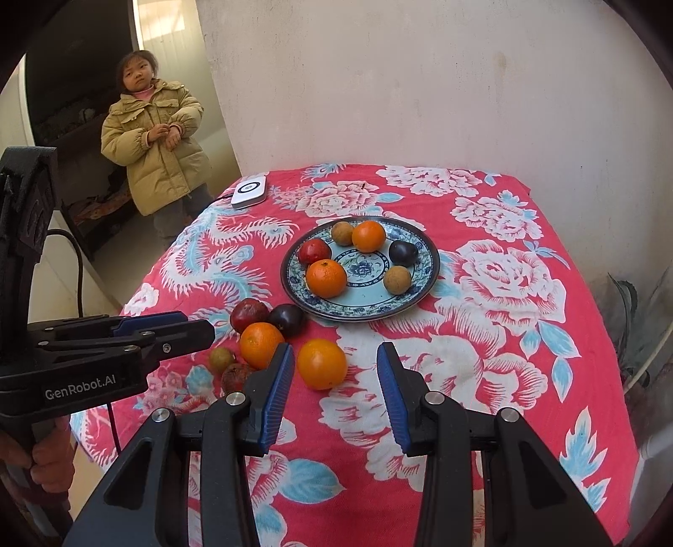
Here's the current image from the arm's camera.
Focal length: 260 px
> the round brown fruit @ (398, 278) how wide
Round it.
The round brown fruit @ (398, 278) has a width of 2 cm.
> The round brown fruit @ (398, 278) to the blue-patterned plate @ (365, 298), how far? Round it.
The straight-line distance between the round brown fruit @ (398, 278) and the blue-patterned plate @ (365, 298) is 3 cm.
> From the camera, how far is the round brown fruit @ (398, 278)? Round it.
The round brown fruit @ (398, 278) has a depth from the camera of 20 cm.
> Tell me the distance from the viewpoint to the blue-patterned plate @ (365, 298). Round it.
The blue-patterned plate @ (365, 298) is at a depth of 22 cm.
